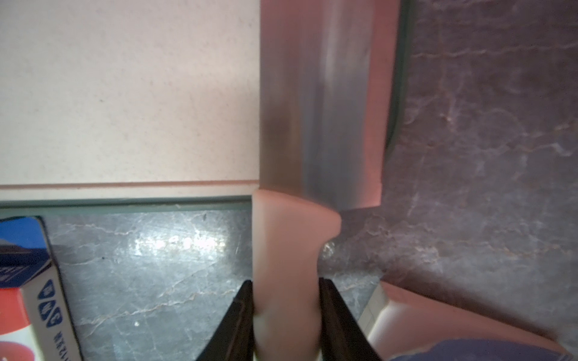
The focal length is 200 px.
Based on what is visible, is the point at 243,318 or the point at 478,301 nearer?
the point at 243,318

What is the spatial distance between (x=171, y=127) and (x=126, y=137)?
1.8 centimetres

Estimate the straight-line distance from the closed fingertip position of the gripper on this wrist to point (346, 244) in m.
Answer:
0.038

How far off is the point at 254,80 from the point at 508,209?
0.141 m

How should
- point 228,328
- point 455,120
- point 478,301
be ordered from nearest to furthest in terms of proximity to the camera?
point 228,328
point 455,120
point 478,301

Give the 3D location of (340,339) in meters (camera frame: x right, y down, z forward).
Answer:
(0.018, 0.049, 0.067)

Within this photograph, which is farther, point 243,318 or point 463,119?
point 463,119

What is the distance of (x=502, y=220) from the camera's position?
0.107 metres

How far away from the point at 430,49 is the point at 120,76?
0.126 m

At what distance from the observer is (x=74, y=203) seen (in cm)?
8.7

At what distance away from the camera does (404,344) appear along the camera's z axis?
0.363ft

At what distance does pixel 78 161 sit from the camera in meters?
0.082

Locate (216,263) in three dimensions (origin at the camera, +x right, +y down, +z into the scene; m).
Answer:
(-0.035, 0.040, 0.105)

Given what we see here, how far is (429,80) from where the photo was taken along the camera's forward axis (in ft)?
0.294

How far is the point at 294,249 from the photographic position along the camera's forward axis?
75mm

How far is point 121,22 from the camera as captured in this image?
0.237 feet

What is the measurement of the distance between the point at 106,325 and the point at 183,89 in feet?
0.411

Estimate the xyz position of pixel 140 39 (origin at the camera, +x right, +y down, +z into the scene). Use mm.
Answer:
(-53, -48, 74)

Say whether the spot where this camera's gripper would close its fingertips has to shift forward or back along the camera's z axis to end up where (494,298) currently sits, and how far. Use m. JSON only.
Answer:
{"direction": "forward", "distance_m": 0.024}

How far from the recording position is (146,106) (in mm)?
79

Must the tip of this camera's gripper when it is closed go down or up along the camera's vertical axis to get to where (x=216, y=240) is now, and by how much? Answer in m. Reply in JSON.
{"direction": "up", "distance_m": 0.022}

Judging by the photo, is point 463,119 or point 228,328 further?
point 463,119

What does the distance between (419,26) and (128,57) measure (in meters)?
0.116

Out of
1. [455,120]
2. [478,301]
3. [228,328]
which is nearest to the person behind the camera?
[228,328]

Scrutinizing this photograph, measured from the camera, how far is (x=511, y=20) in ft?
0.280

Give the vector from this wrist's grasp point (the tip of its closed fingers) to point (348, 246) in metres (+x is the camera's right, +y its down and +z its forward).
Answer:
(0.032, -0.017, 0.011)

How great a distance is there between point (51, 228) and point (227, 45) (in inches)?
4.51
